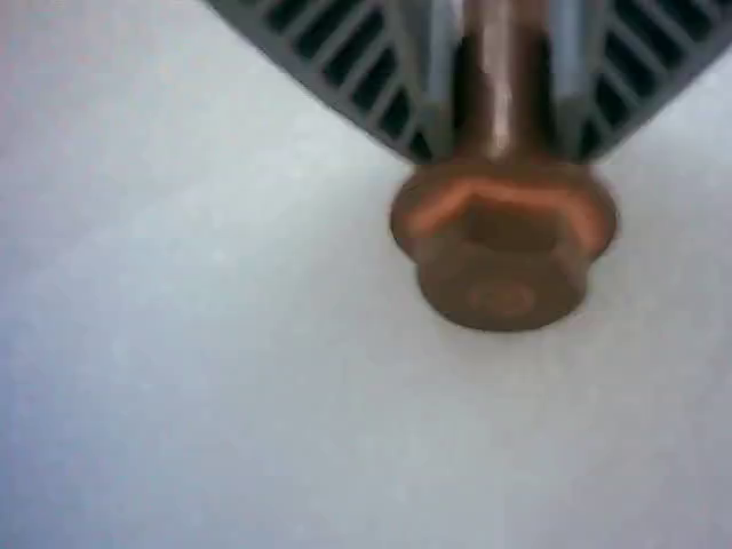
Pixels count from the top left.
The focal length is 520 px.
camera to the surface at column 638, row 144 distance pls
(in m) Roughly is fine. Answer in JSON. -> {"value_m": 0.12}
